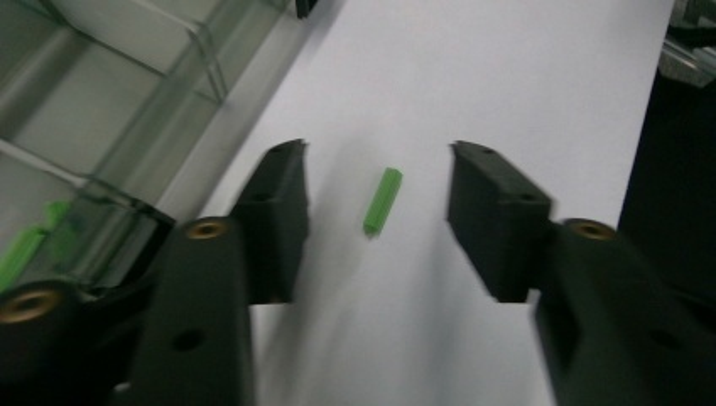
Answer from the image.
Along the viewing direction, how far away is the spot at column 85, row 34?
~13 cm

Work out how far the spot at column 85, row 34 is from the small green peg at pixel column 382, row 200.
~12 cm

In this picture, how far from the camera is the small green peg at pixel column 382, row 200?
~13 cm

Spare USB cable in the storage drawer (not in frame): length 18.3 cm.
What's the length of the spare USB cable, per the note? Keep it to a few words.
18.3 cm

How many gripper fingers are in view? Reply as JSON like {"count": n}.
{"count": 2}

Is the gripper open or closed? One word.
Open

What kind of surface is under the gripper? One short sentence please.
It's a smooth, plain white surface.

